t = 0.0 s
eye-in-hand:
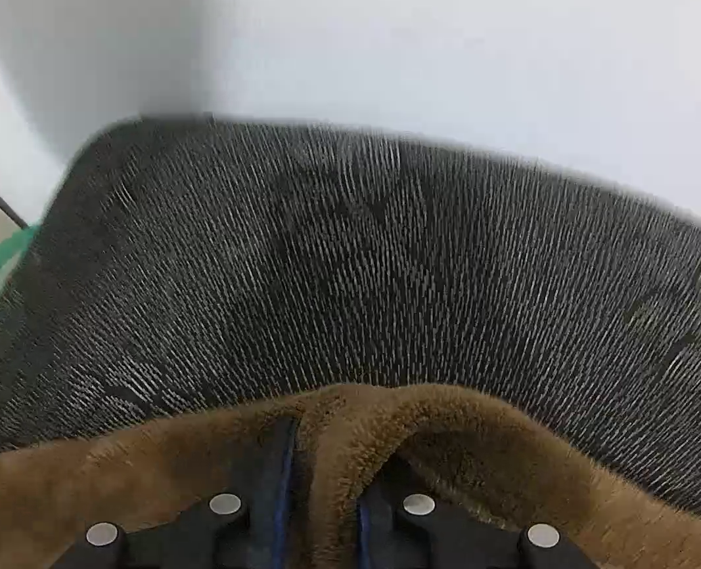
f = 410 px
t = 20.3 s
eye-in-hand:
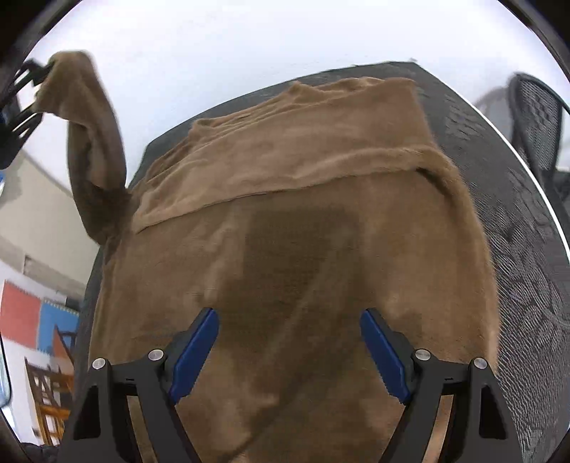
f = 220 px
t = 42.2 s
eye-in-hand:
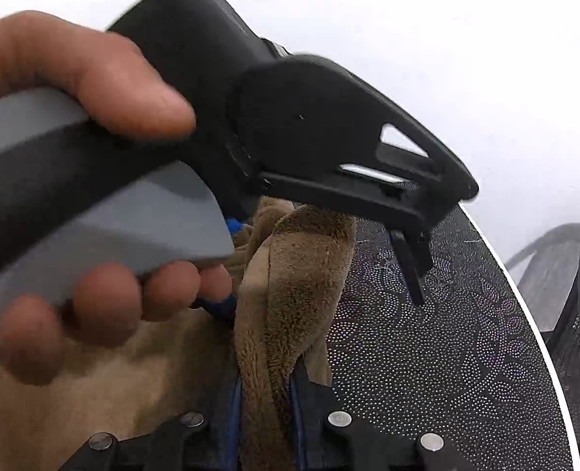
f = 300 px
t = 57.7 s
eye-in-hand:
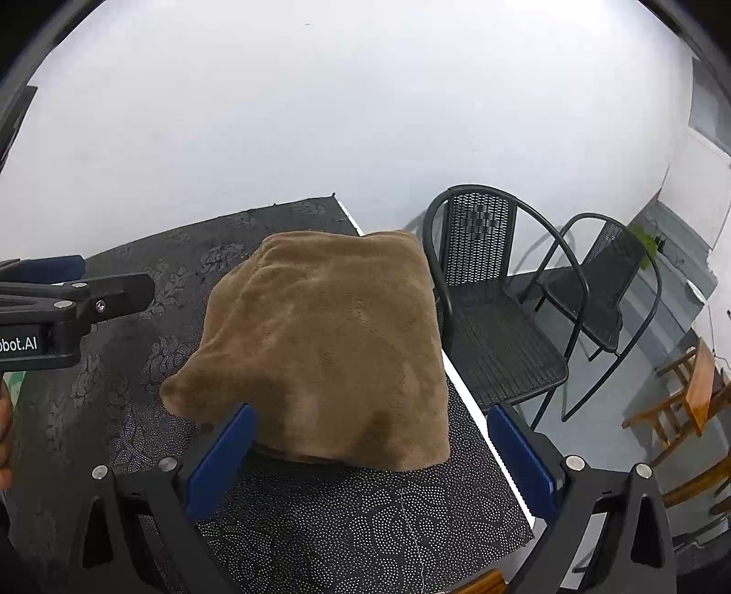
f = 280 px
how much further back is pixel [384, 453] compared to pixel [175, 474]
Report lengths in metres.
0.145m

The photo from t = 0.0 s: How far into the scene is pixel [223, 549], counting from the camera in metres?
0.061m

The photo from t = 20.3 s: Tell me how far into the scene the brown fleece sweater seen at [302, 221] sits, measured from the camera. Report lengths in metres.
0.186m

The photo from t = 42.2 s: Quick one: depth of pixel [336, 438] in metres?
0.066m

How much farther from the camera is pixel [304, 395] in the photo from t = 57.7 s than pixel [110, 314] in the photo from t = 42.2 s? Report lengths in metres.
0.156m

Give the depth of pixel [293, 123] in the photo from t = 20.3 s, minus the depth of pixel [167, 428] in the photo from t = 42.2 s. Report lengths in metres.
0.196m

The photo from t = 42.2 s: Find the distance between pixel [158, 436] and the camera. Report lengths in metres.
0.060m

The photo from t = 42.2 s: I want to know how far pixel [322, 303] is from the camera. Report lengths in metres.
0.114m

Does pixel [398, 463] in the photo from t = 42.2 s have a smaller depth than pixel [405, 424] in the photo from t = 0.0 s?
yes

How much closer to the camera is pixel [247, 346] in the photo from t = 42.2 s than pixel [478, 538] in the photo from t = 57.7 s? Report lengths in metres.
0.080m

